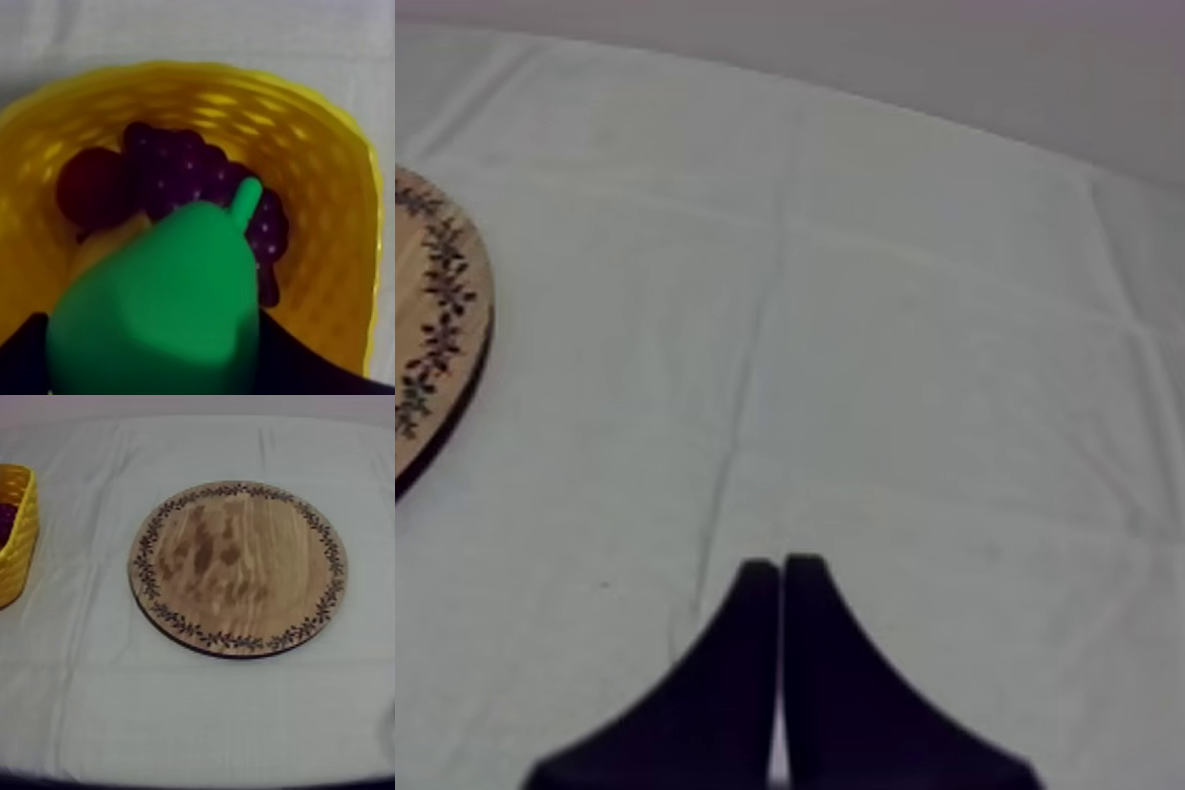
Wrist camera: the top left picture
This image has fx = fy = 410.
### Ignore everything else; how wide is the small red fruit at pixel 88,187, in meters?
0.046

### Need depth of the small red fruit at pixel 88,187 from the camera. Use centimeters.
24.3

